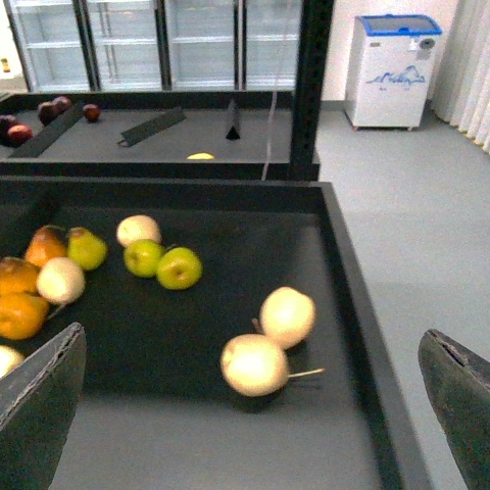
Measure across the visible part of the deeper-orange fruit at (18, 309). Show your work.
Real size ≈ 7.4 cm
Edges: (18, 292), (18, 339)
Size in the image = 339 - 292 = 47 px
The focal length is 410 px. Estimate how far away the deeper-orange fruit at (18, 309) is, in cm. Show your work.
Depth = focal length × real size / size in the image = 410 × 7.4 / 47 = 64.6 cm
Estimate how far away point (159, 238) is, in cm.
81.9
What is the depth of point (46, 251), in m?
0.743
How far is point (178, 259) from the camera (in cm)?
70.5
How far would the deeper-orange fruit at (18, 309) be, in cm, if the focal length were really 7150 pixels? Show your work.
Depth = focal length × real size / size in the image = 7150 × 7.4 / 47 = 1125.7 cm
